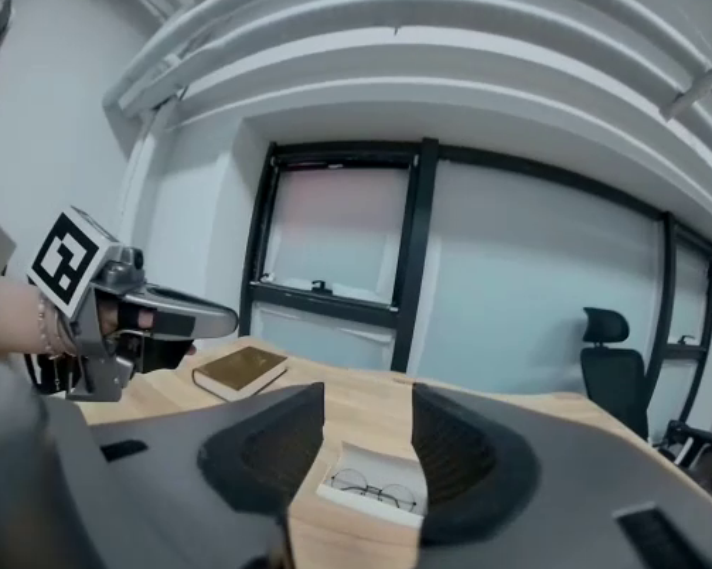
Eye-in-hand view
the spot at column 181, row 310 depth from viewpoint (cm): 15.5
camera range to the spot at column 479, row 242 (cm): 90.1
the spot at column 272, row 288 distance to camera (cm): 111.6
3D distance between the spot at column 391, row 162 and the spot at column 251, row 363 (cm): 99.9
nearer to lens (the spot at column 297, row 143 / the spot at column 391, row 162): spot at column 391, row 162
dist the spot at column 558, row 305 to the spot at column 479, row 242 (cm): 52.3
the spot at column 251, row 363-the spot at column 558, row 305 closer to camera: spot at column 251, row 363
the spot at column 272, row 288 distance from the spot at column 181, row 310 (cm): 100.7
